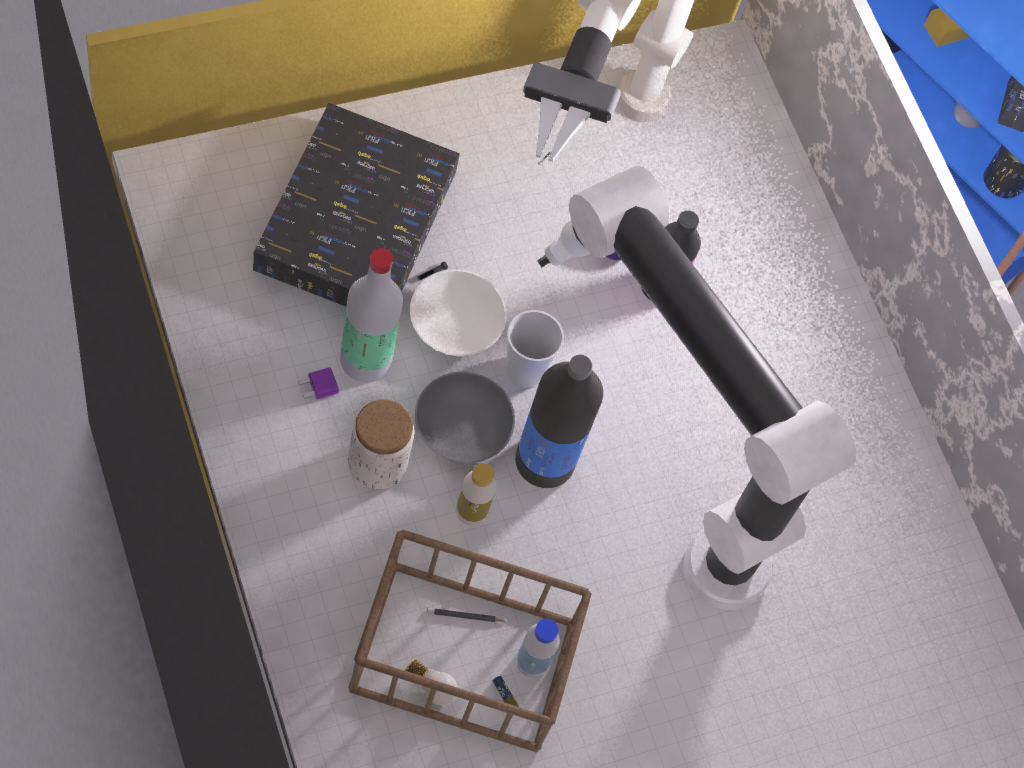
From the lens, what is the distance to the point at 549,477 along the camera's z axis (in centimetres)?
283.9

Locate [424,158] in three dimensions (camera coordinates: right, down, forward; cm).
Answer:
(-13.2, -34.0, 302.1)

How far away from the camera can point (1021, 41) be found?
3.543 meters

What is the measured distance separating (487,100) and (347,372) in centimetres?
53.3

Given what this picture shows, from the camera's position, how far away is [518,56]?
3257 millimetres

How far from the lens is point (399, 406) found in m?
2.753

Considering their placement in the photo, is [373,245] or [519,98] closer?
[373,245]

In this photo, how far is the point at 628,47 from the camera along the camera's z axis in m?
3.231

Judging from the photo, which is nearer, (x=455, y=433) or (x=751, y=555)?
(x=751, y=555)

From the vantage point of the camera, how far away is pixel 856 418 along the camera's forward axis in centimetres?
299.1

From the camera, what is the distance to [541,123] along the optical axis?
2745 millimetres

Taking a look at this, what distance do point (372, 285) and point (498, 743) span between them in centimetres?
64.0

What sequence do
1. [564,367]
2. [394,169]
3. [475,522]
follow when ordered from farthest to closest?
[394,169] → [475,522] → [564,367]

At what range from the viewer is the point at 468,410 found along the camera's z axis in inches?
114.42

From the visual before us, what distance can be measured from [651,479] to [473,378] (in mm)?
296

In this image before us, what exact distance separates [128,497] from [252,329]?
0.496 metres

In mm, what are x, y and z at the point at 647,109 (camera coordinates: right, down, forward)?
(212, -430, 3142)
